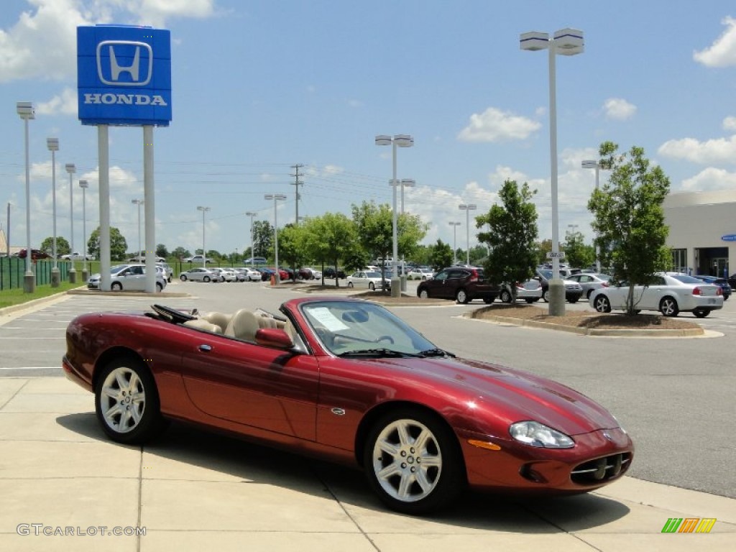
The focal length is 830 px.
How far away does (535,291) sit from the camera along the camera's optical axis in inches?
1388

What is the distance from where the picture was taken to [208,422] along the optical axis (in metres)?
6.18

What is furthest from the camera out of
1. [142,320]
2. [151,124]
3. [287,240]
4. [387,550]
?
[287,240]

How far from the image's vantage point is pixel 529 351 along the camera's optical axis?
51.0ft

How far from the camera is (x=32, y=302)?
28.7 metres

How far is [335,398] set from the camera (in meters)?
5.46

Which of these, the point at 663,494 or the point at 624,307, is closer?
the point at 663,494

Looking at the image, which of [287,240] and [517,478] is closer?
[517,478]

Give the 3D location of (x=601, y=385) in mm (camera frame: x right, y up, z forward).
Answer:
(3112, -1462, 11094)

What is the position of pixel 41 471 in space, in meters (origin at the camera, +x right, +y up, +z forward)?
(-2.20, -1.32, 5.61)

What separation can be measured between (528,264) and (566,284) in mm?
9146

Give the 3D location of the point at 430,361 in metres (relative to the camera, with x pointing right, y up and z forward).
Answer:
(0.44, -0.61, 5.87)

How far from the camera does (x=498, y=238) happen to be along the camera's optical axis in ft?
90.4

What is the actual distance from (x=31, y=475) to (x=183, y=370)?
1300mm

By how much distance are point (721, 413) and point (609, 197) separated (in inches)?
508

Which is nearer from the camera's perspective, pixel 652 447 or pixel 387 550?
pixel 387 550

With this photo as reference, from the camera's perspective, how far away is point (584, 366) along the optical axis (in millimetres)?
13234

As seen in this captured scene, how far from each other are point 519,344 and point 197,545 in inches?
524

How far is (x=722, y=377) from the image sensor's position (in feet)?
40.1

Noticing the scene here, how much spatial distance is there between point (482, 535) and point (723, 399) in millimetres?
6416

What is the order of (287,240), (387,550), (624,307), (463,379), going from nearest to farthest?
1. (387,550)
2. (463,379)
3. (624,307)
4. (287,240)

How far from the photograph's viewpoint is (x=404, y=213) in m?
48.4

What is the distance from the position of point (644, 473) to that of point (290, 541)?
3.45 metres
